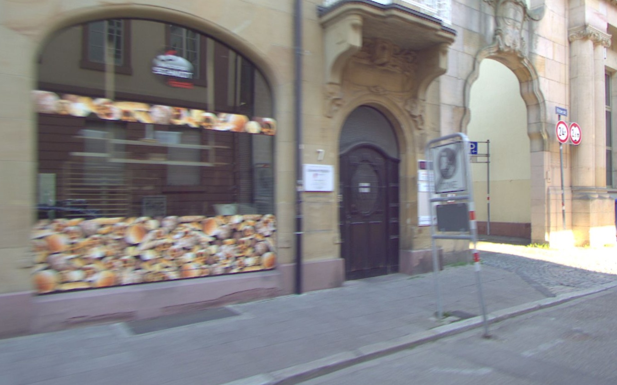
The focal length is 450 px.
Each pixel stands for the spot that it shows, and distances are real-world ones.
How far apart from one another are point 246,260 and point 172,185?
499cm

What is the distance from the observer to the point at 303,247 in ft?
22.3

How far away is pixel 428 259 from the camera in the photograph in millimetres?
8357

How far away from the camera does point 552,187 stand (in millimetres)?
11557

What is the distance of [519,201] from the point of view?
13620mm

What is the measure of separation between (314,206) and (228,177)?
3075 mm

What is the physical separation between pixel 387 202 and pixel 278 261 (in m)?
2.51

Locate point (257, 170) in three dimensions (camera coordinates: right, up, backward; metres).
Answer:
(-0.80, 0.34, -7.40)

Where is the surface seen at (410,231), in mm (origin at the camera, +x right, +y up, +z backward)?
(1902, -701, -8295)

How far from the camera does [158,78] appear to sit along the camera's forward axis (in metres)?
6.08

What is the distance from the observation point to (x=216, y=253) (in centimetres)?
647

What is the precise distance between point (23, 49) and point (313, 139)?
3.72 meters

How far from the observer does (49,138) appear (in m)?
15.6

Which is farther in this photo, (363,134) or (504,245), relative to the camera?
(504,245)

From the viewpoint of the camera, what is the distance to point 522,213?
533 inches

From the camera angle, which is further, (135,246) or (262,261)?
(262,261)

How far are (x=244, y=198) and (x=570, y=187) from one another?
9009 mm

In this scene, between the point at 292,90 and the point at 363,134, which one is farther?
the point at 363,134

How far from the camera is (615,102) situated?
561 inches

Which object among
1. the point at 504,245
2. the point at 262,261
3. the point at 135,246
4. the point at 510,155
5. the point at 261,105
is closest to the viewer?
the point at 135,246

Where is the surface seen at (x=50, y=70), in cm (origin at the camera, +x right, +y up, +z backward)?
(-466, 214, -870)

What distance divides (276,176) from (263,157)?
0.59 m

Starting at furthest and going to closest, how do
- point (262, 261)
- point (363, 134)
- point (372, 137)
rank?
point (372, 137) > point (363, 134) > point (262, 261)
